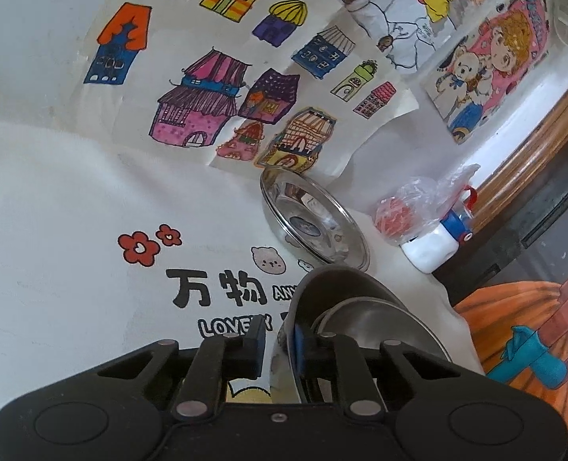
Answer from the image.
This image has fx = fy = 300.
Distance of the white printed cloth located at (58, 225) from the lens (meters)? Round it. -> About 0.16 meters
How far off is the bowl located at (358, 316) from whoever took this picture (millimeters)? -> About 186 millimeters
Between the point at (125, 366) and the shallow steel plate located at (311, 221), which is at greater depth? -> The shallow steel plate located at (311, 221)
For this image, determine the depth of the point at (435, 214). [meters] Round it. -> About 0.47 meters
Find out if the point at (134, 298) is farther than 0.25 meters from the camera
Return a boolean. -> False
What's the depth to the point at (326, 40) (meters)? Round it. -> About 0.26 meters
